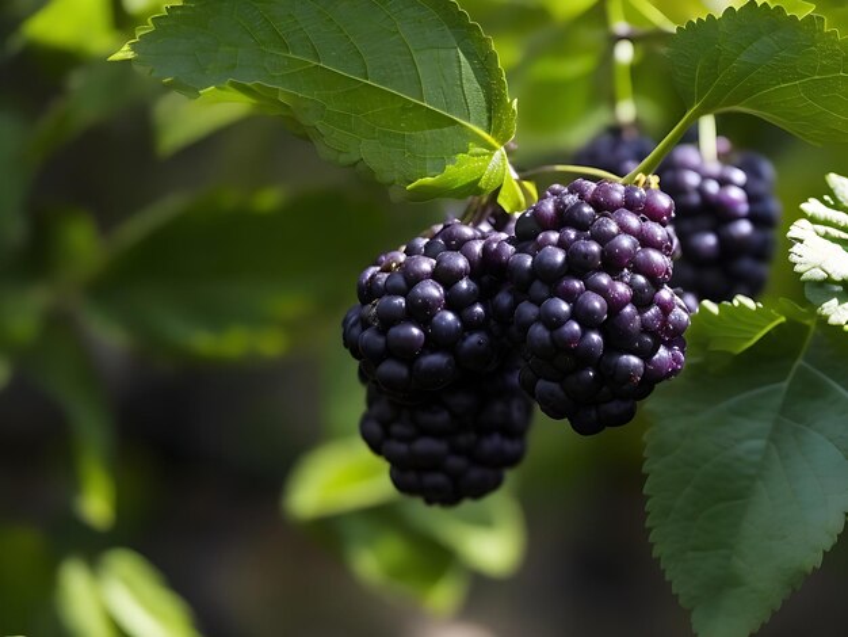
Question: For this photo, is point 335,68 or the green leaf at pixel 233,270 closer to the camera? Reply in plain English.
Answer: Comparing how far point 335,68 and the green leaf at pixel 233,270 are from the camera, the nearer is point 335,68.

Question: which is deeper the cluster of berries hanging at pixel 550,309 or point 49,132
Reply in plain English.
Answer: Of the cluster of berries hanging at pixel 550,309 and point 49,132, the more remote from the camera is point 49,132.

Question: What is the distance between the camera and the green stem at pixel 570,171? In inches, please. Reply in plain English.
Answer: From the lens, the green stem at pixel 570,171 is about 7.5 inches away.

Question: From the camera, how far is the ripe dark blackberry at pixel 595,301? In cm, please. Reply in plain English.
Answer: The ripe dark blackberry at pixel 595,301 sits 16.9 centimeters from the camera.

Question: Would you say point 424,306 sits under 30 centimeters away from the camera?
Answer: Yes.

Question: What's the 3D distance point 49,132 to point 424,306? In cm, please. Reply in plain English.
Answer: Measured point to point, point 49,132 and point 424,306 are 9.0 centimeters apart.

